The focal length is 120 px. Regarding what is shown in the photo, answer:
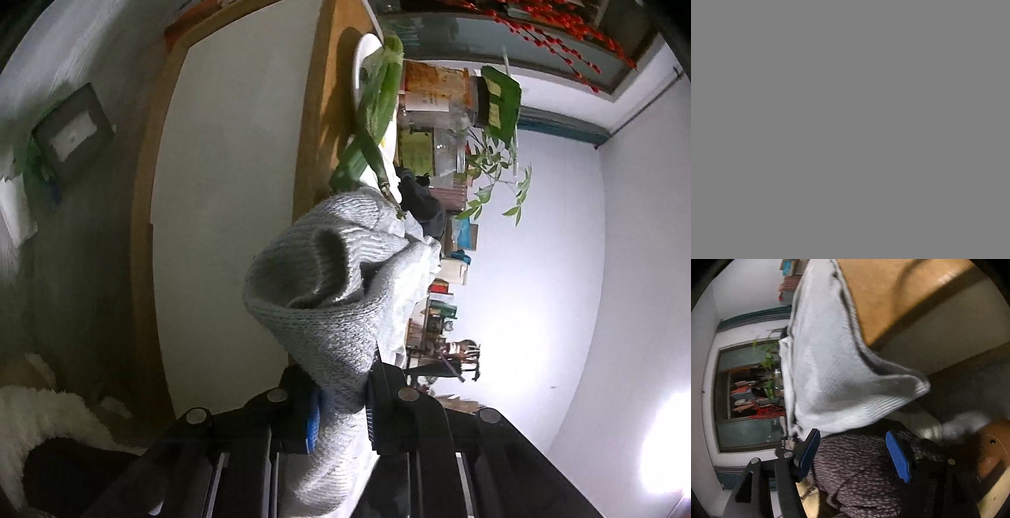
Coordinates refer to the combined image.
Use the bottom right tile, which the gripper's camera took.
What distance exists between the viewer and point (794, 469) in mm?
62

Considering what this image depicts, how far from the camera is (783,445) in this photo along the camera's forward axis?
53.3 cm

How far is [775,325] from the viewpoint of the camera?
1.90 m

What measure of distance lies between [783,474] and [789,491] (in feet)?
0.04

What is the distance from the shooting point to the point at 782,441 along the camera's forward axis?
21.77 inches

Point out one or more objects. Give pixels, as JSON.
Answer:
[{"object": "bookcase", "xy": [746, 395]}]

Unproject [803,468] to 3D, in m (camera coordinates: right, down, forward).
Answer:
(-0.033, 0.048, 0.067)

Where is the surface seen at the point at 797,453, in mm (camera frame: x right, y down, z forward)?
(-39, 41, 74)

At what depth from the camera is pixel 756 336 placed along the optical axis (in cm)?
169.3

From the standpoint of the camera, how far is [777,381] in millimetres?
651

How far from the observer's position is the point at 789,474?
0.176 ft

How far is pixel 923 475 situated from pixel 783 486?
0.267 ft

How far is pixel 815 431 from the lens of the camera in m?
0.11
